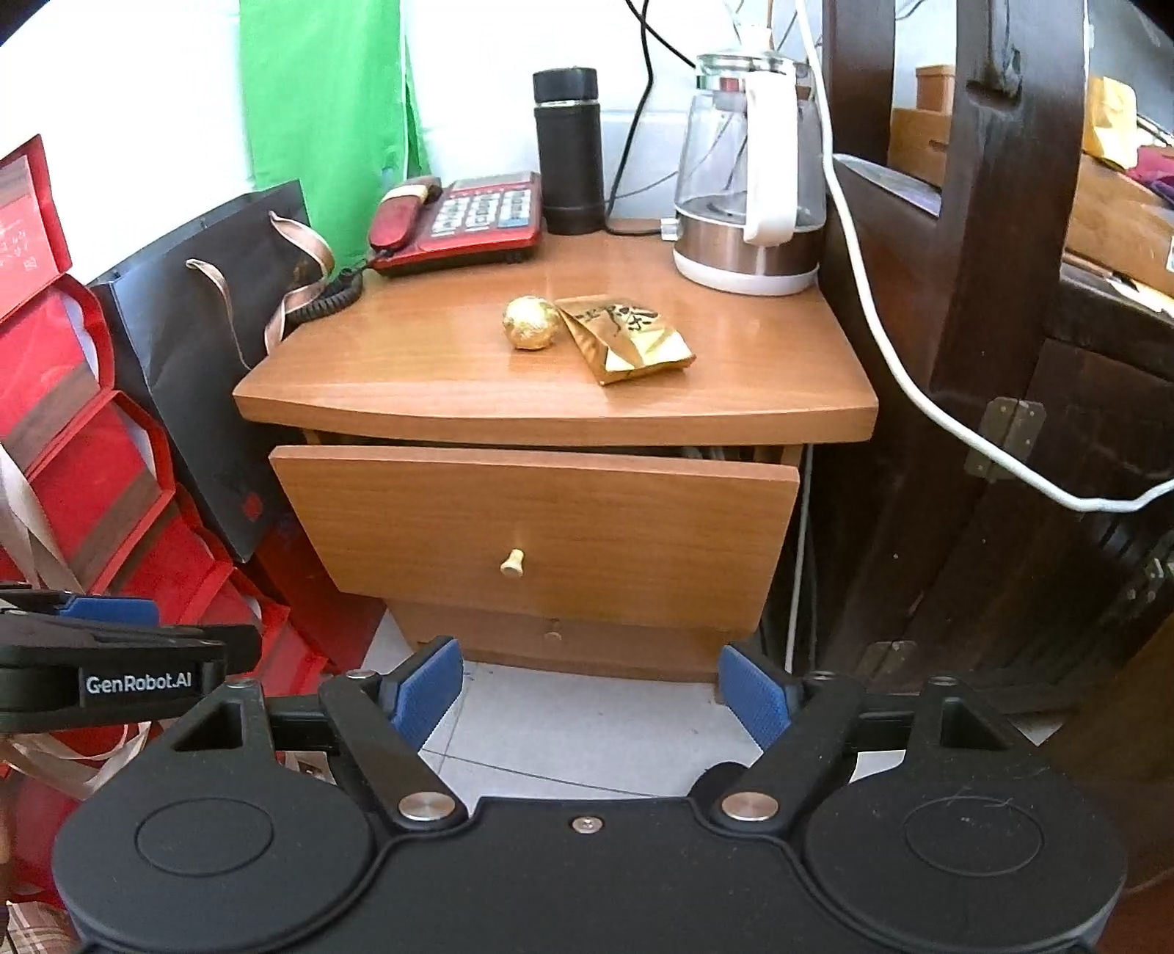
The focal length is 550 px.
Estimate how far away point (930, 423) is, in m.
0.275
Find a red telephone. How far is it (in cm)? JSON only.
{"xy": [463, 220], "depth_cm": 49.1}
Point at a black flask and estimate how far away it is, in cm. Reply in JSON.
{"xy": [569, 150], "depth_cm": 49.0}
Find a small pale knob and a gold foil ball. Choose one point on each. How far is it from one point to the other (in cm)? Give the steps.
Small pale knob: pixel (513, 563), depth ≈ 37.3 cm
Gold foil ball: pixel (530, 321), depth ≈ 33.9 cm
Offset across the image ≈ 16.0 cm
Depth offset = 37.3 − 33.9 = 3.4 cm
Distance = √(offset across the image² + depth offset²) = √(16.0² + 3.4²) = 16.4 cm
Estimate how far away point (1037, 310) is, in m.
0.210
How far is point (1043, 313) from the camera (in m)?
0.210
